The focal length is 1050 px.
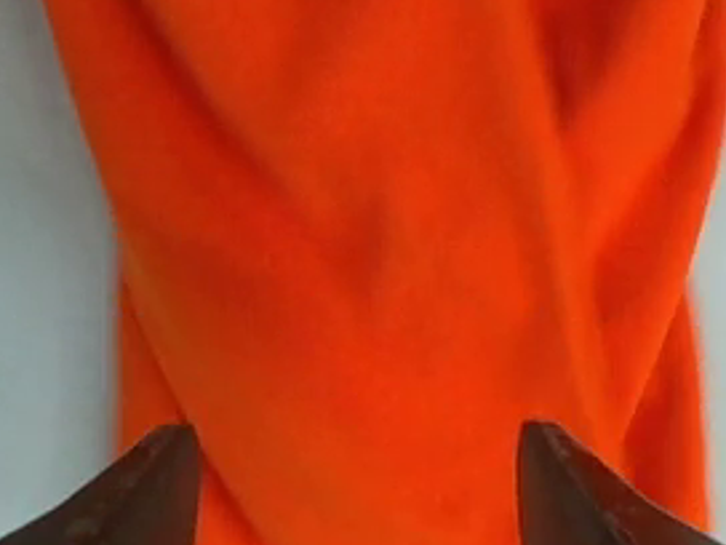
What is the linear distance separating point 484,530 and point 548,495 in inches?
5.23

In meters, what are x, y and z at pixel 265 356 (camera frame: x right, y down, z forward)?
(-0.021, 0.018, 0.222)

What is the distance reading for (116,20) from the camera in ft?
0.665

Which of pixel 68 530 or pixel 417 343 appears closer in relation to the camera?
pixel 68 530

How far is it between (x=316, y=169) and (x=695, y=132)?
0.084 m

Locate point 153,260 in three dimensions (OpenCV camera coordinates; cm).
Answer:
(-4.5, -0.2, 21.9)

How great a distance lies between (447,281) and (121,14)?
0.084 metres

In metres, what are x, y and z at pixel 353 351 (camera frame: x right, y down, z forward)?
(-0.002, 0.017, 0.223)

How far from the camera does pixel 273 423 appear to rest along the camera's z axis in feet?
0.746

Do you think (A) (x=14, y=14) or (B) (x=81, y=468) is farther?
(B) (x=81, y=468)

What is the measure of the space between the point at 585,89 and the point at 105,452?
14.6cm

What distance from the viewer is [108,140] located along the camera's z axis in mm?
210

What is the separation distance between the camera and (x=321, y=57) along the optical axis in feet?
0.660

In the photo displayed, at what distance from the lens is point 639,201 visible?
0.744 feet

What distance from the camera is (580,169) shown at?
0.715 ft

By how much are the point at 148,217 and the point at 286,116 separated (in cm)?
3.7

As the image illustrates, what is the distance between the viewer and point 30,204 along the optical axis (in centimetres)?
23.4

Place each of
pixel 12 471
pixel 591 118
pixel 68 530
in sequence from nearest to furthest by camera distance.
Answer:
pixel 68 530 → pixel 591 118 → pixel 12 471

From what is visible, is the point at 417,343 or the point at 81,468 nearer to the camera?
the point at 417,343

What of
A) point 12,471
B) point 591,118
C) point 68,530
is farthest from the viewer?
point 12,471

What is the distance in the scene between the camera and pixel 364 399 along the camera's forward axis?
0.227 metres

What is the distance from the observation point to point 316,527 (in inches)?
9.34

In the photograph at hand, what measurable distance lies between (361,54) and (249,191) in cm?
3.6
